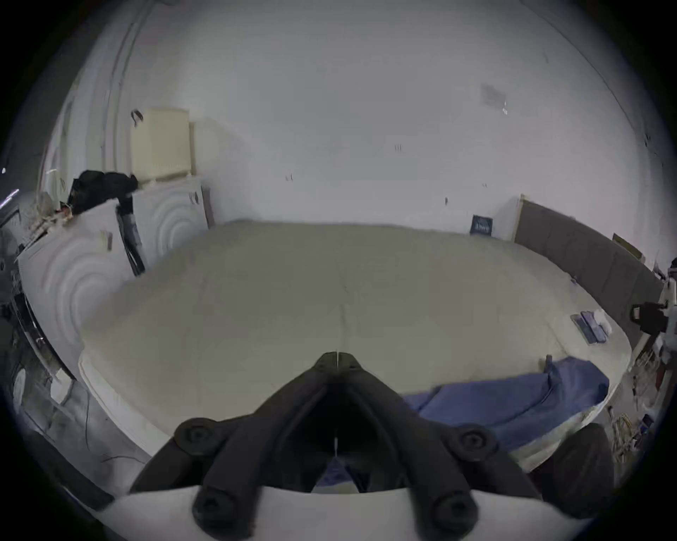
closer to camera: the surface at column 346, row 313 or the surface at column 288, row 173? -> the surface at column 346, row 313
Any idea how far the surface at column 327, row 199 is from the surface at column 173, row 347? Report lengths in cm. -> 105.3cm
Give me the depth of the surface at column 173, row 347. Report lengths in cm. -> 31.5cm
does the surface at column 415, row 225 exceed 200cm in distance from the camera
Answer yes or no. -> no
